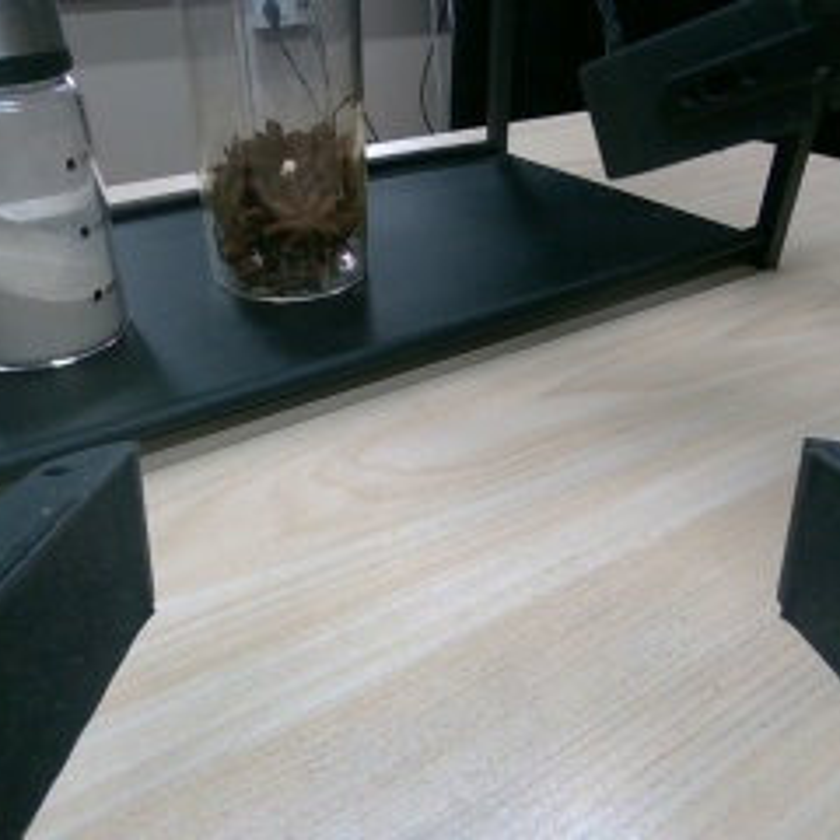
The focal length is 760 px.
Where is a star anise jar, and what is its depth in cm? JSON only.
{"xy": [274, 47], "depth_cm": 24.6}
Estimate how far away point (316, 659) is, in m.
0.161
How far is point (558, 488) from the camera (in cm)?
21.0
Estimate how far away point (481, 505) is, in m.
0.203
